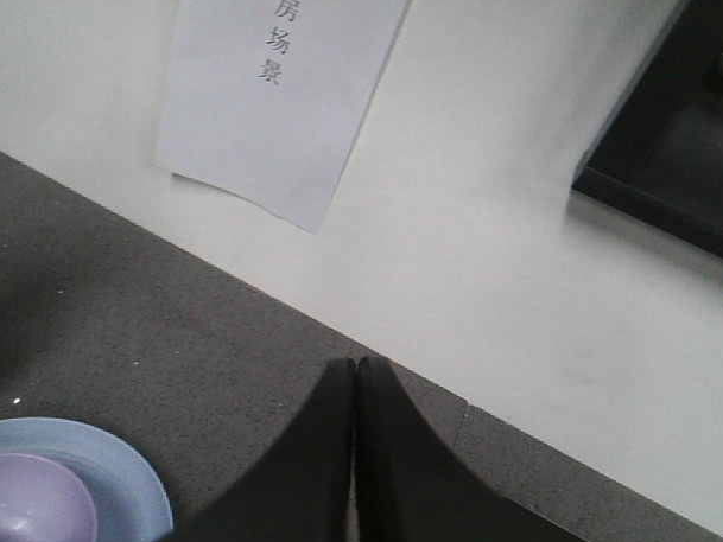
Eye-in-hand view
| depth reading for the plate at <128, 480> | 47.6 centimetres |
| the spot at <2, 453> depth estimate | 46.8 centimetres |
| farther from viewpoint the spot at <119, 159> vs the spot at <600, 525> | The spot at <119, 159> |
| depth of the spot at <177, 228> | 74.9 centimetres |
| farther one between the spot at <4, 189> and the spot at <718, 306> | The spot at <4, 189> |
| depth reading for the spot at <131, 508> | 46.4 centimetres |
| the spot at <131, 508> / the plate at <128, 480> distance | 2.2 centimetres |
